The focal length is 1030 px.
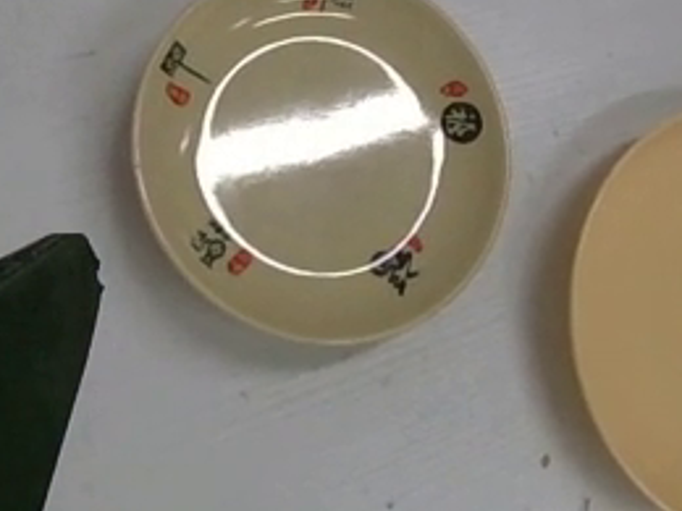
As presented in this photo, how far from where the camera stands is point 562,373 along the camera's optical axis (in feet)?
1.45

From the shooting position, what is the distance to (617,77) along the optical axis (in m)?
0.46

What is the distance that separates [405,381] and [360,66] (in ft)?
0.42

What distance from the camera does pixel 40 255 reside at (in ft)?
0.46

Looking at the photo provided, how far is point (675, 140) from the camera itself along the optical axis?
0.45m

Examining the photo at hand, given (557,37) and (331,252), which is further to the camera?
(557,37)

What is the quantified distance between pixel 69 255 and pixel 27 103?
26.5 centimetres

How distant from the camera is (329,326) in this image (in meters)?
0.39

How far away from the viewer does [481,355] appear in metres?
0.43

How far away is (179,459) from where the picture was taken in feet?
1.30

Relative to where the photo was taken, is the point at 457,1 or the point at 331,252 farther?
the point at 457,1

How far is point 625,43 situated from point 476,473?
8.12 inches

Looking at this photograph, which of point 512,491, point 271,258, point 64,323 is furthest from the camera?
point 512,491

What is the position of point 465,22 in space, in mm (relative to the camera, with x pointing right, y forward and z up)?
(55, 444, 103)

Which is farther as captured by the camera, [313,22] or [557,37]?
[557,37]

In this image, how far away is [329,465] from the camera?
1.350ft

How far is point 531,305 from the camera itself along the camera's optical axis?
440 millimetres

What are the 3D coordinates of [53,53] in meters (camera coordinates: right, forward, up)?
(-0.110, 0.398, 0.078)

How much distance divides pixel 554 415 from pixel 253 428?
0.13 metres

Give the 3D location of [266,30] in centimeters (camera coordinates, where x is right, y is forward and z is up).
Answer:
(-2.9, 39.8, 8.8)

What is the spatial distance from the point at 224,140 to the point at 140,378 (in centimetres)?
9.4

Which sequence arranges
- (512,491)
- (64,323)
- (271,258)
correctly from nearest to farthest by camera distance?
1. (64,323)
2. (271,258)
3. (512,491)

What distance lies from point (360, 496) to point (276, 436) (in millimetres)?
41
